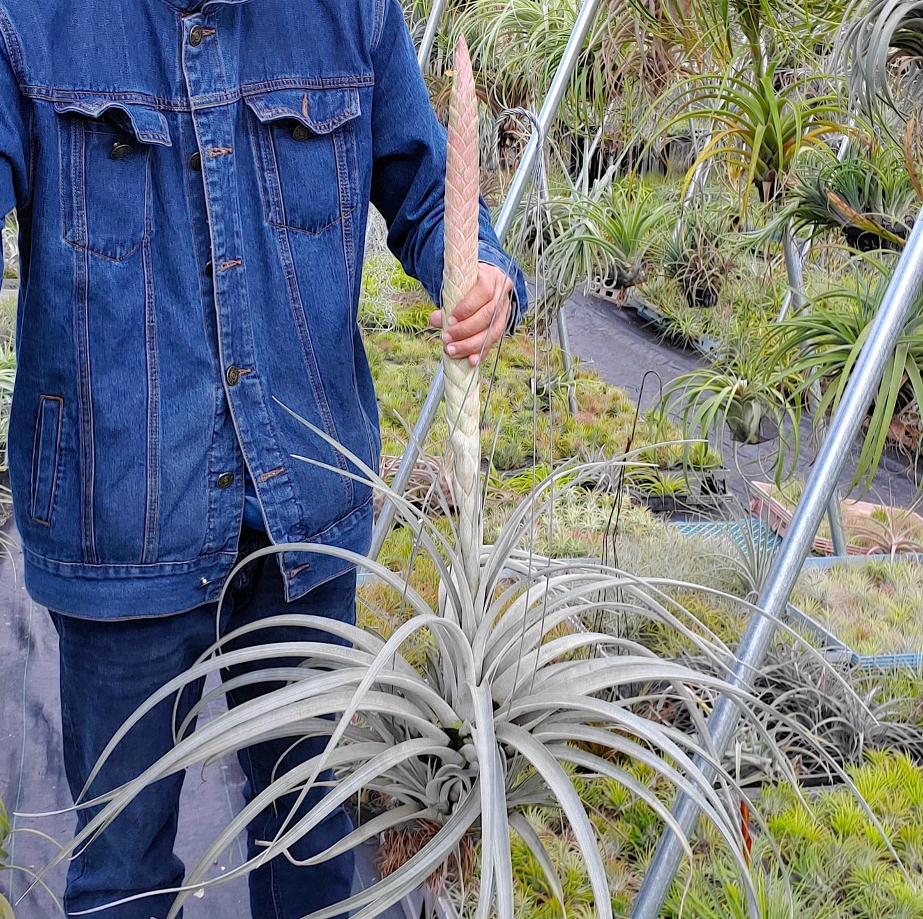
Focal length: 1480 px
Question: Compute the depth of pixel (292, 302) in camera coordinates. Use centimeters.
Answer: 170.4 centimeters

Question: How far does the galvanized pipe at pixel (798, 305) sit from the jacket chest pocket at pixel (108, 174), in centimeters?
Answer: 233.0 centimeters

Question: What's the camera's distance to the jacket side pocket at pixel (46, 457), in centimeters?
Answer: 163.9 centimeters

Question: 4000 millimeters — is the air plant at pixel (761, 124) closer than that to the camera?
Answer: yes

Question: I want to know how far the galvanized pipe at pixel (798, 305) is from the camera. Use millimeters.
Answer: 3591 millimeters

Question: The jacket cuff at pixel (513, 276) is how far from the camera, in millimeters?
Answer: 1662 millimeters

